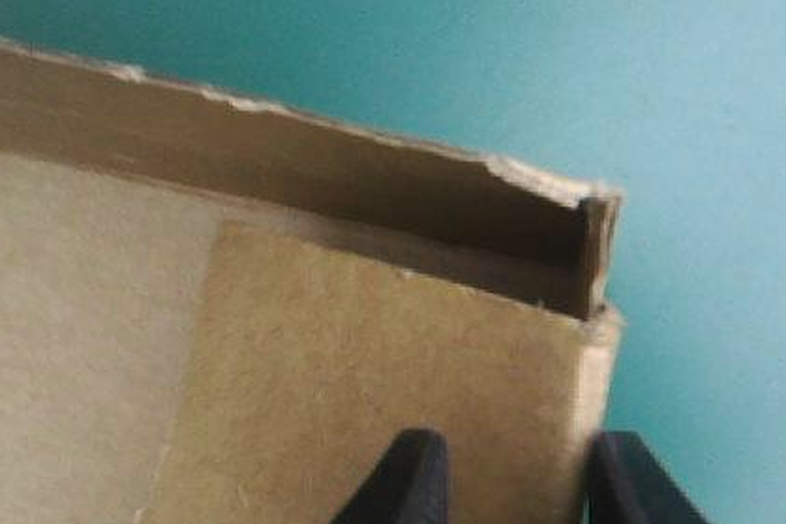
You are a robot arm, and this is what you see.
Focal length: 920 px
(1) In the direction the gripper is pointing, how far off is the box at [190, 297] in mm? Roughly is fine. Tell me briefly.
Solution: Roughly 100 mm.
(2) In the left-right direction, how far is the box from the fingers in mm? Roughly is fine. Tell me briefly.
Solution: Approximately 77 mm left.
